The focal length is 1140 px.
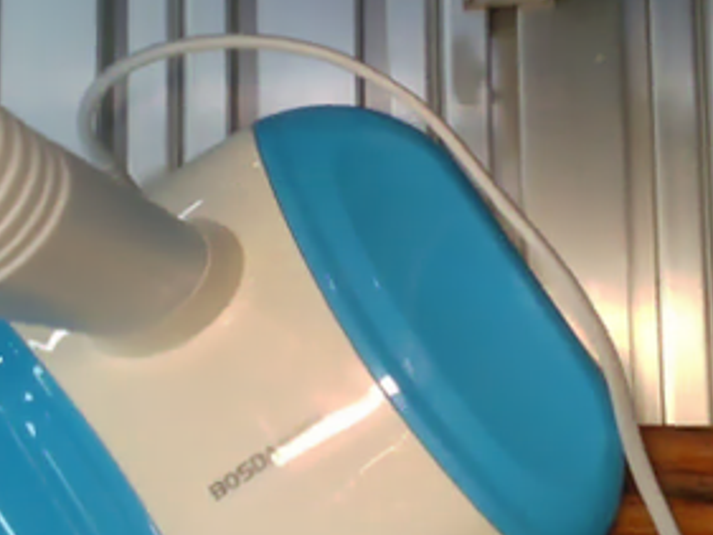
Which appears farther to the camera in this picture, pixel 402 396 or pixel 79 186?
pixel 402 396

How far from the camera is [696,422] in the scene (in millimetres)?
320

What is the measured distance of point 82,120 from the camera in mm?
321

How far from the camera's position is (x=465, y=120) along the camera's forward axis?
33.7 cm

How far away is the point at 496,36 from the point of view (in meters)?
0.340

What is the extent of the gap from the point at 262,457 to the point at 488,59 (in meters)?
0.135

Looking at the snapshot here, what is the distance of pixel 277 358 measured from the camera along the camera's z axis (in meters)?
0.297

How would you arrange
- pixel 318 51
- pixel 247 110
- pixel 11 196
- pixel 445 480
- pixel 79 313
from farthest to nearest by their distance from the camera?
pixel 247 110, pixel 318 51, pixel 445 480, pixel 79 313, pixel 11 196

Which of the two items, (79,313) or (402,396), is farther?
(402,396)

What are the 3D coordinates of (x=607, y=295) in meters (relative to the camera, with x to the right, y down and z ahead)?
(0.072, 0.008, 0.327)

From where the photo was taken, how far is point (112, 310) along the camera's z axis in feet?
0.810

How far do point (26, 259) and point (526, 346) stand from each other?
154mm

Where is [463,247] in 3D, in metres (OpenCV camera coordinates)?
(0.029, -0.005, 0.308)

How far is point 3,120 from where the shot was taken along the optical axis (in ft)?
0.559

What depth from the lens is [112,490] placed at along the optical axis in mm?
298

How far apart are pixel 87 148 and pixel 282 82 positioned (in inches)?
2.39

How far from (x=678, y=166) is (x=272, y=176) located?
11.8 cm

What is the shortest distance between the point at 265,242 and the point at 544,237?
0.274ft

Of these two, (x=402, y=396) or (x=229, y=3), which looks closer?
(x=402, y=396)

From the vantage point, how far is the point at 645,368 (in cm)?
32.4

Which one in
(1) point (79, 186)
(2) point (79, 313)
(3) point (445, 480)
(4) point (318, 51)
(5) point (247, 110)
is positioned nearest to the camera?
(1) point (79, 186)

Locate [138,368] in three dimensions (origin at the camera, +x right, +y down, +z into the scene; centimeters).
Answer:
(-5.7, 2.6, 30.0)

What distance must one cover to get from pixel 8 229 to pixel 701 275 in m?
0.212
